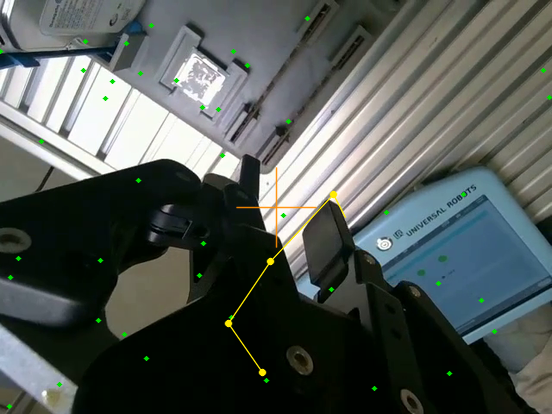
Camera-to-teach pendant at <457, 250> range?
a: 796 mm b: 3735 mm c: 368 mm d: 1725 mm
c: 368 mm
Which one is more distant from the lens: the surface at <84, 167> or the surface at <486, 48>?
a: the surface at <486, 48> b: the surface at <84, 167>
b: the surface at <84, 167>
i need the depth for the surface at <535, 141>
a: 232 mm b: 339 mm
b: 339 mm
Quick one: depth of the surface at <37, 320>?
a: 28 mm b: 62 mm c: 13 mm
b: 62 mm
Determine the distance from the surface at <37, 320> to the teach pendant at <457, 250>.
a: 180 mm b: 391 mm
b: 391 mm
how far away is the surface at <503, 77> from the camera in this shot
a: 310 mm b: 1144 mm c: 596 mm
a: 310 mm
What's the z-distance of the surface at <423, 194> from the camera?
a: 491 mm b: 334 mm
b: 334 mm
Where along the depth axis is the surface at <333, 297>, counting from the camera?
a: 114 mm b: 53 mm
a: 114 mm
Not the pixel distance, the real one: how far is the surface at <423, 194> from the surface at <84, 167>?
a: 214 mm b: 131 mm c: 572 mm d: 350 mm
d: 350 mm
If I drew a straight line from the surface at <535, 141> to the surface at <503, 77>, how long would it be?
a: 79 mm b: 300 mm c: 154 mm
a: 79 mm
